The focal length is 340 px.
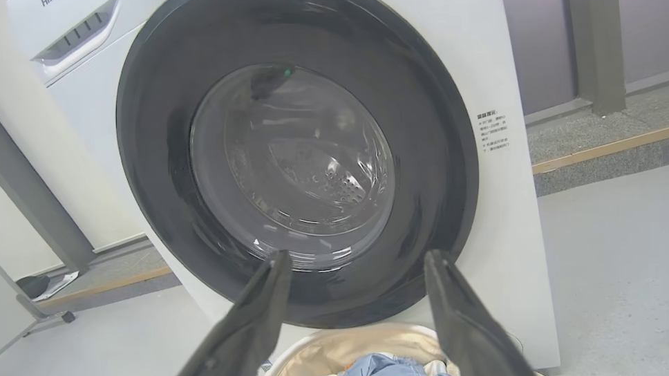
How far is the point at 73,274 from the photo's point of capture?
6.001 ft

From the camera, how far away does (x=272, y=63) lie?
0.408 metres

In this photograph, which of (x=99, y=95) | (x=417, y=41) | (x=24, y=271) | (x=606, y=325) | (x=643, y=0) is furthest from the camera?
(x=24, y=271)

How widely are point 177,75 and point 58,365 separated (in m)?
1.432

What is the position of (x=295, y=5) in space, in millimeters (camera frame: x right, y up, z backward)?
(-39, 182, -352)

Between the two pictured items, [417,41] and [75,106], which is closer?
[417,41]

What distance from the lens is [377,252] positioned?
0.477 meters

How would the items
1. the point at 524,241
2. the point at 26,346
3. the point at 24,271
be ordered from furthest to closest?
1. the point at 24,271
2. the point at 26,346
3. the point at 524,241

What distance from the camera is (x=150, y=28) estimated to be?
1.322 ft

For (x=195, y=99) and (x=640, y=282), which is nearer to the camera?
(x=195, y=99)

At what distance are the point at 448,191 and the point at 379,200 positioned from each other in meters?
0.111

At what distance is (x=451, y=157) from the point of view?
37.2cm

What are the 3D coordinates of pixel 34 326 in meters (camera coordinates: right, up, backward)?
(-1.420, -0.654, -1.600)

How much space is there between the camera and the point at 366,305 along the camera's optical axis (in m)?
0.492

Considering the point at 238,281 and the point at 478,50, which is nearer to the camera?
the point at 478,50

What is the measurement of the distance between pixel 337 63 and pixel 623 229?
0.836m

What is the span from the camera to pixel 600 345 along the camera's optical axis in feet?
1.768

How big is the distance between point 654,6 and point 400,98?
4.192 ft

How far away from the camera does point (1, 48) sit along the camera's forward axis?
1.582 metres

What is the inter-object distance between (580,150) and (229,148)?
1006mm

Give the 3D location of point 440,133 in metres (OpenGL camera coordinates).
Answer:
(0.115, 0.060, -0.367)

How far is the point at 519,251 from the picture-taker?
44.1cm

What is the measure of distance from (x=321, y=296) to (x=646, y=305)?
0.607 m
